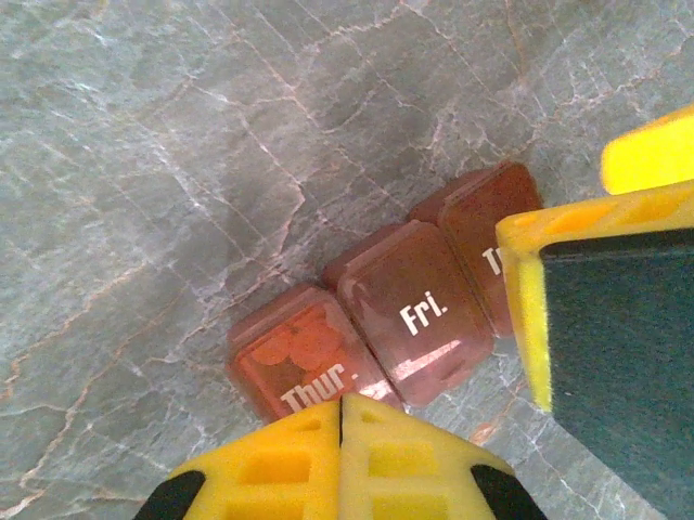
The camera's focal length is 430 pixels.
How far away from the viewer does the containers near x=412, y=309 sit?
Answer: 98 mm
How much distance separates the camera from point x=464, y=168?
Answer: 125 mm
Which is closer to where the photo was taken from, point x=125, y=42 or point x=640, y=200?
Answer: Point x=640, y=200
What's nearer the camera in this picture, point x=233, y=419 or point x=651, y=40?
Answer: Point x=233, y=419
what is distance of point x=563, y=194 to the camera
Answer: 136 mm
